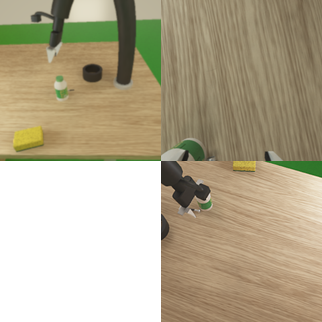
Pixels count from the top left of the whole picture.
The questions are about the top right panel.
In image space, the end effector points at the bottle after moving down.
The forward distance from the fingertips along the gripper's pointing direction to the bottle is 73 millimetres.
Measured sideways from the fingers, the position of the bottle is 43 millimetres left.
